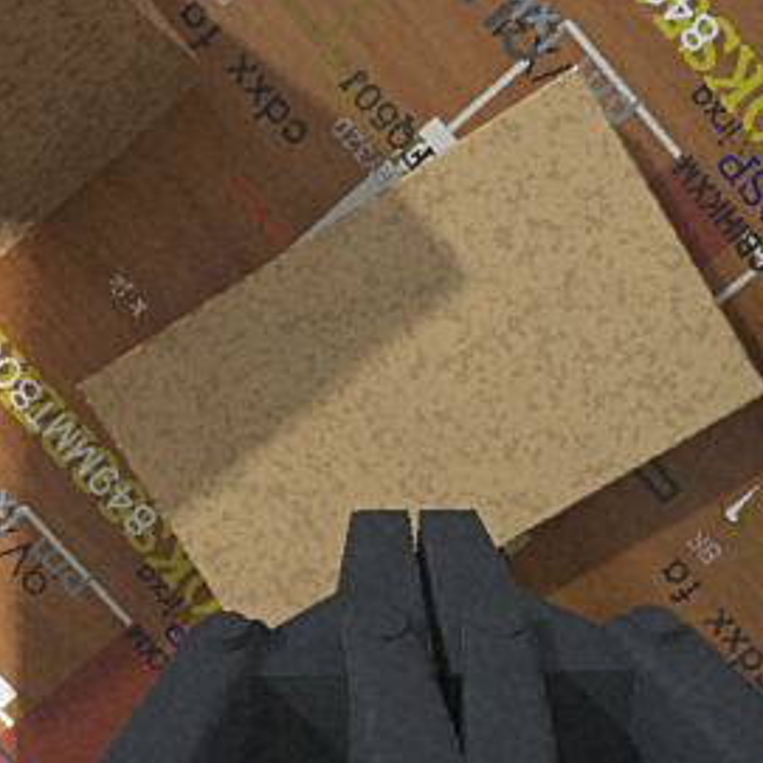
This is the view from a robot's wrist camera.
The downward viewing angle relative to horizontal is 81°.
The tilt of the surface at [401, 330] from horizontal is 0°.
